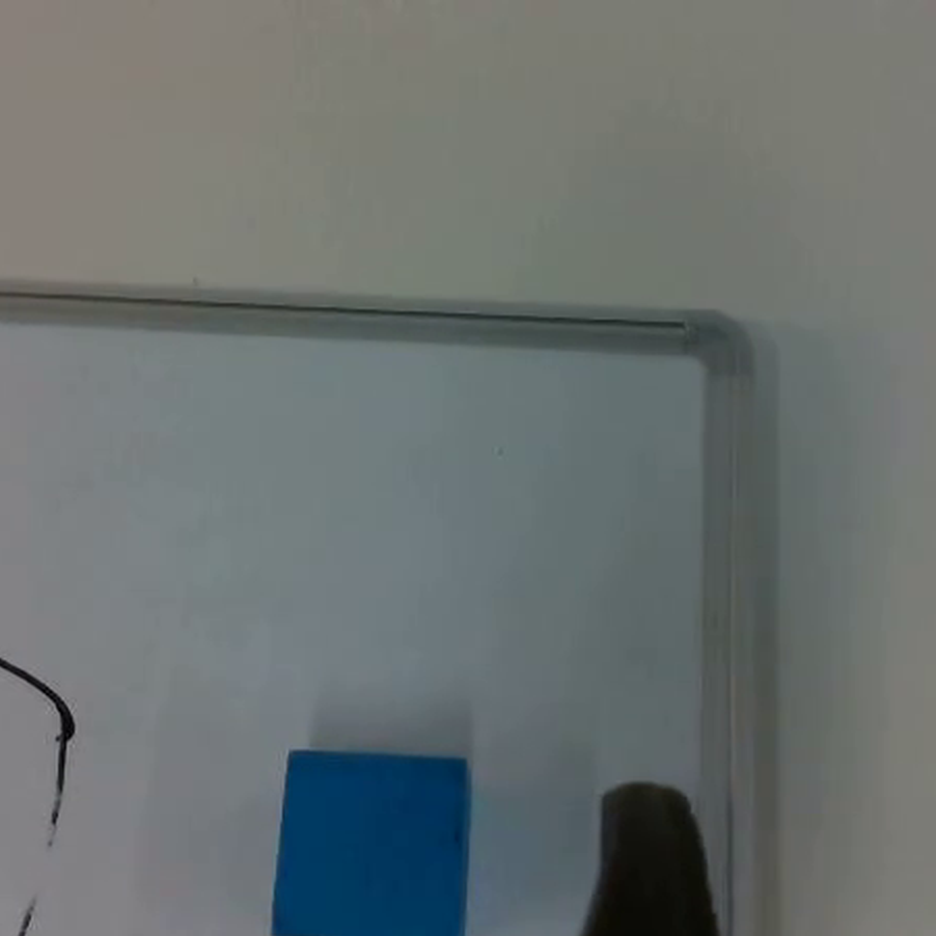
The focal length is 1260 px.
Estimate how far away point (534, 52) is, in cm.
49.5
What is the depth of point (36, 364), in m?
0.451
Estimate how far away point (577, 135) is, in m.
0.481
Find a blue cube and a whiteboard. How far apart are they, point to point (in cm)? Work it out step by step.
Blue cube: pixel (374, 824), depth: about 34.4 cm
Whiteboard: pixel (258, 548), depth: about 42.4 cm
Offset in the image plane: about 8.7 cm
Depth offset = 42.4 - 34.4 = 8.0 cm
Distance = sqrt(offset in the image plane^2 + depth offset^2) = sqrt(8.7^2 + 8.0^2) = 11.8 cm
